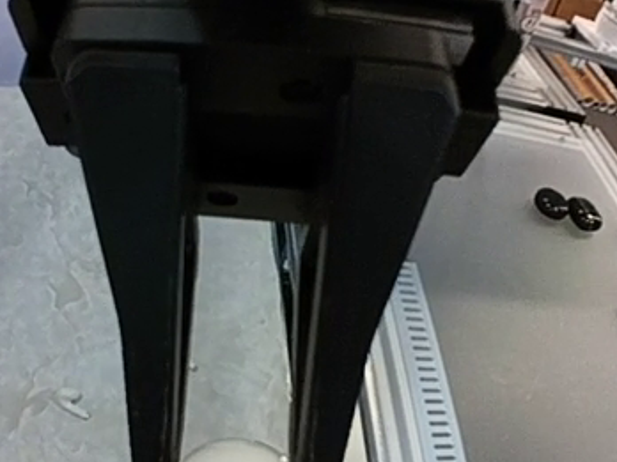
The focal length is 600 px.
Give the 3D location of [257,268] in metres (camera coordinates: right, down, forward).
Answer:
(-0.048, 0.035, 0.568)

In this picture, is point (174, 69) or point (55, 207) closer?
point (174, 69)

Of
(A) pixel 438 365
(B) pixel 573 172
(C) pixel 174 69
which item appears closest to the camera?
(C) pixel 174 69

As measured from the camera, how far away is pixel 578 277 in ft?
2.212

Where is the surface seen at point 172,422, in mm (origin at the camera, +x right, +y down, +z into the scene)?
(-23, 33, 97)

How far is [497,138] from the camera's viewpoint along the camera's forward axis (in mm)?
853

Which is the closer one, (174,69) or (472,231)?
(174,69)

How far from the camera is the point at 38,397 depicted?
0.420m

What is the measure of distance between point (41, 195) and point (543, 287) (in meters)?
0.550

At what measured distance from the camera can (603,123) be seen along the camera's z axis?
2964mm

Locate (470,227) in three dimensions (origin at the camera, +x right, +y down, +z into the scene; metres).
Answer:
(0.189, -0.005, 0.689)

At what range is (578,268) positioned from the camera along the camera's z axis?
68.7cm

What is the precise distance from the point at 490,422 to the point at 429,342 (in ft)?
0.309

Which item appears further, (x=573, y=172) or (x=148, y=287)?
(x=573, y=172)

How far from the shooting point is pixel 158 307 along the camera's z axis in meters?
0.093

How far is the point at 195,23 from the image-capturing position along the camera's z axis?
0.096 m

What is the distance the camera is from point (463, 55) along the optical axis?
115 millimetres

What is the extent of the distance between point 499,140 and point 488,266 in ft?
0.903

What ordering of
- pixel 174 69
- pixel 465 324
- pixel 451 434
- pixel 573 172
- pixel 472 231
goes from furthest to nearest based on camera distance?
pixel 573 172
pixel 472 231
pixel 465 324
pixel 451 434
pixel 174 69

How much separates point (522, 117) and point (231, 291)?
0.611 metres

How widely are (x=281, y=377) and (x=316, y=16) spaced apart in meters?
0.420

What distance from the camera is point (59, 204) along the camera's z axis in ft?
1.868

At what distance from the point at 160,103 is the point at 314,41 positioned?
0.027m
